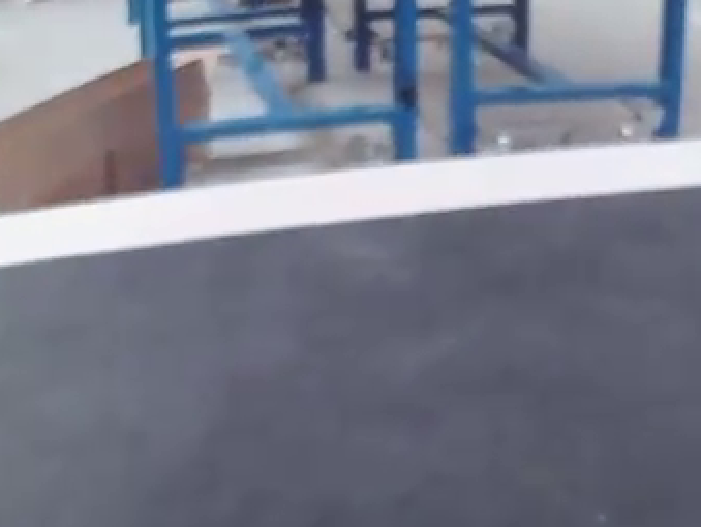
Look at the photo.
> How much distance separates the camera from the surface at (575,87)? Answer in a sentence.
In camera coordinates, the surface at (575,87) has a depth of 303cm.
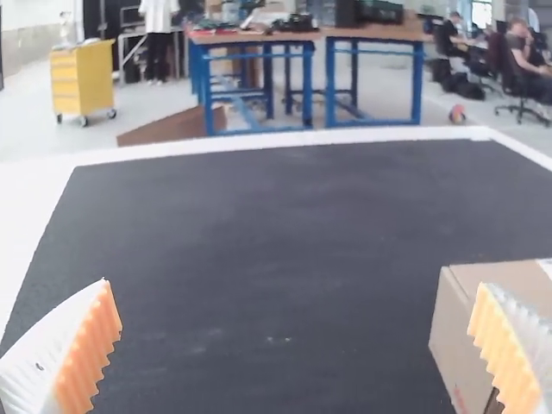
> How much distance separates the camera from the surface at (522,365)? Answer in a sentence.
In camera coordinates, the surface at (522,365) has a depth of 9cm.
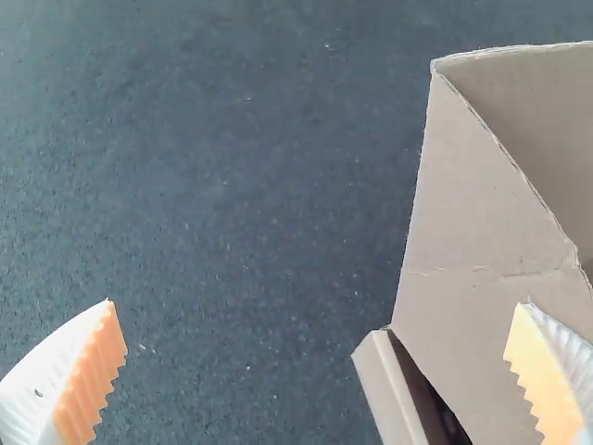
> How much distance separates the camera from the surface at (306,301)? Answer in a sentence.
In camera coordinates, the surface at (306,301) has a depth of 29cm.
